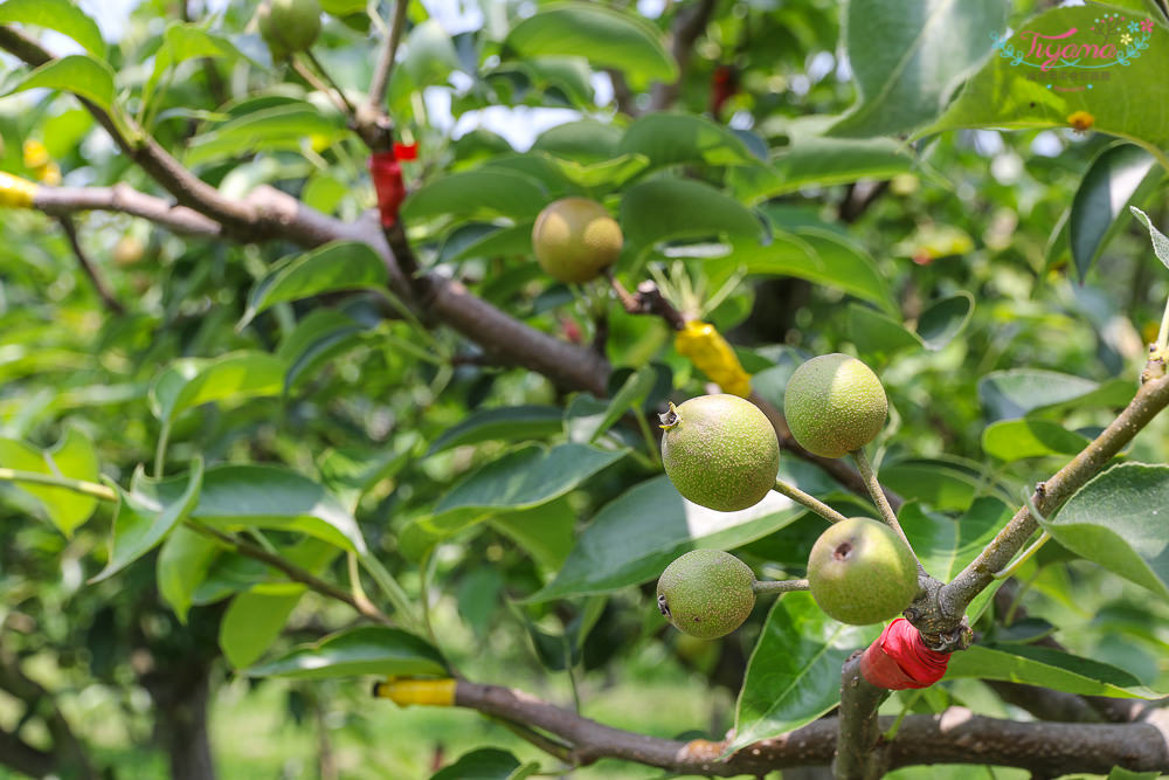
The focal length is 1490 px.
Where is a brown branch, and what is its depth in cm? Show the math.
Pixel: (295, 573)
Edge pixels: (189, 522), (393, 622)
Size in pixels = √((393 − 189)² + (622 − 522)²) = 227 px
Actual size ≈ 9.4 cm
Depth = focal length × actual size ÷ size in pixels = 1490 × 9.4 ÷ 227 = 61.7 cm
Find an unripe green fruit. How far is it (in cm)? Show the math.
Pixel: (720, 451)
Edge pixels: (669, 411), (768, 490)
Size in pixels = √((768 − 669)² + (490 − 411)²) = 127 px
Actual size ≈ 3.1 cm
Depth = focal length × actual size ÷ size in pixels = 1490 × 3.1 ÷ 127 = 36.4 cm
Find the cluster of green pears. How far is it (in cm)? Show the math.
Pixel: (748, 470)
Edge pixels: (737, 627), (804, 363)
Size in pixels = √((804 − 737)² + (627 − 363)²) = 272 px
Actual size ≈ 6.8 cm
Depth = focal length × actual size ÷ size in pixels = 1490 × 6.8 ÷ 272 = 37.2 cm
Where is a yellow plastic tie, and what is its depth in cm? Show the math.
Pixel: (417, 691)
Edge pixels: (373, 690), (454, 692)
Size in pixels = √((454 − 373)² + (692 − 690)²) = 81 px
Actual size ≈ 3.2 cm
Depth = focal length × actual size ÷ size in pixels = 1490 × 3.2 ÷ 81 = 58.9 cm
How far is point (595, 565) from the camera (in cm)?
52.4
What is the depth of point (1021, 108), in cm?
47.4
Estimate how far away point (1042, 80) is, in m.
0.461
